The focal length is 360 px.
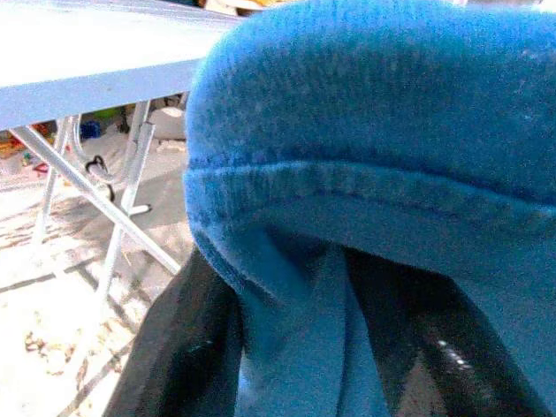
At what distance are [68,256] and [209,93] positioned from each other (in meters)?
1.17

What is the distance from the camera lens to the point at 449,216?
2.35 inches

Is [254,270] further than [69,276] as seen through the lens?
No

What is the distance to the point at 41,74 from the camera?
379 mm

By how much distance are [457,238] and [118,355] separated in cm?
97.4

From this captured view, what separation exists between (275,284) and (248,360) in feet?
0.11

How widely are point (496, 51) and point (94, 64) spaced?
0.47 m

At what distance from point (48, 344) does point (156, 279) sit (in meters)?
0.29

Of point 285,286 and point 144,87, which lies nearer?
point 285,286

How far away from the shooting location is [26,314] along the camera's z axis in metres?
0.92

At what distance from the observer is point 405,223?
61mm

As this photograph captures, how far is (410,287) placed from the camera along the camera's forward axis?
2.49 inches

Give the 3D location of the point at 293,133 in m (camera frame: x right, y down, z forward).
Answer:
(0.002, -0.012, 0.059)

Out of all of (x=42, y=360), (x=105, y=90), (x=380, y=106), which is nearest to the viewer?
(x=380, y=106)

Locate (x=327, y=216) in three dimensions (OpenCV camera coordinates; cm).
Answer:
(0.9, 0.1, 6.2)

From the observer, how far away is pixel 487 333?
59 millimetres

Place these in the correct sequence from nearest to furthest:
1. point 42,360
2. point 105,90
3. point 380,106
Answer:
1. point 380,106
2. point 105,90
3. point 42,360

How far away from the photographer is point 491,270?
6.3cm

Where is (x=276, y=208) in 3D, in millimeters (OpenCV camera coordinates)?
(0, 0, 60)

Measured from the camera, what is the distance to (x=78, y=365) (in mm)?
796

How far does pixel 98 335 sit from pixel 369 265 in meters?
1.00

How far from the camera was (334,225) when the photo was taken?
6.3 cm
